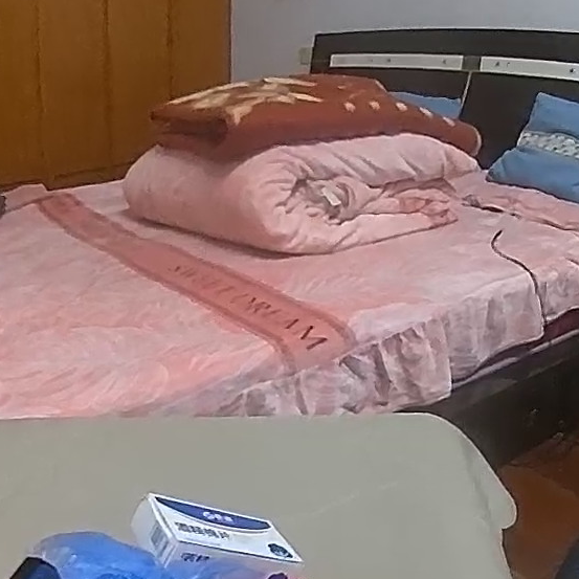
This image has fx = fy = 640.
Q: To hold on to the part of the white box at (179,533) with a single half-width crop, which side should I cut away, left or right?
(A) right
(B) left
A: (A) right
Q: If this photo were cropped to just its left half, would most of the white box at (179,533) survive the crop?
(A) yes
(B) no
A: (A) yes
